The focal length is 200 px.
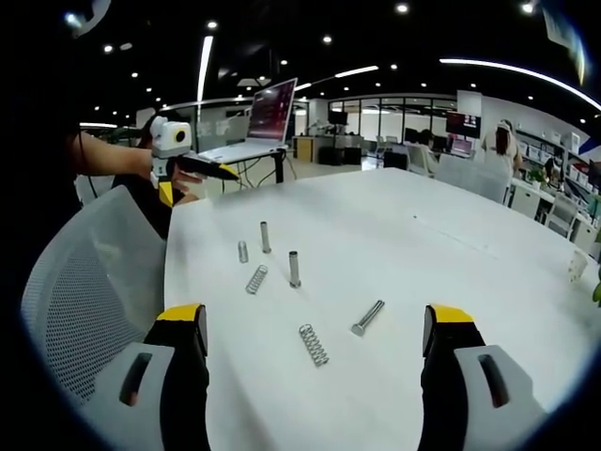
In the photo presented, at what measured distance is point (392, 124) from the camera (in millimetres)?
5245

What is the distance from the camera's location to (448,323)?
7.2 cm

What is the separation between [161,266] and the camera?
0.31 metres

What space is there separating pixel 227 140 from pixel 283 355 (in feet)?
19.28

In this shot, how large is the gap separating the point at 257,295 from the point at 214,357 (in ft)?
0.36

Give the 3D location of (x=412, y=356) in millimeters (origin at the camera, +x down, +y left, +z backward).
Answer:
(148, -115, -161)

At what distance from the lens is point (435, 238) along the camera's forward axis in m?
0.39

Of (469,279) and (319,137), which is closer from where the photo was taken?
(469,279)

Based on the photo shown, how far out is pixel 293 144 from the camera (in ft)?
17.99

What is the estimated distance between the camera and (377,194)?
0.65 meters

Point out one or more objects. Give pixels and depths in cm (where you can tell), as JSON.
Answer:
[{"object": "spring", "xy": [314, 344], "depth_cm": 19.1}, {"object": "mesh chair", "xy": [84, 281]}]

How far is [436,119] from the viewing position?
438.0cm

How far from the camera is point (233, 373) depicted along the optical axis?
0.493ft

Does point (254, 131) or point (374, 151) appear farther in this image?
point (374, 151)

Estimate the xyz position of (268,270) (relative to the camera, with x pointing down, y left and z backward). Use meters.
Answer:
(0.076, 0.064, -0.308)

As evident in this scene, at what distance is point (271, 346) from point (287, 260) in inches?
6.41

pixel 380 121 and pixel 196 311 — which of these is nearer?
pixel 196 311

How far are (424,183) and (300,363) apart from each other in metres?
0.93
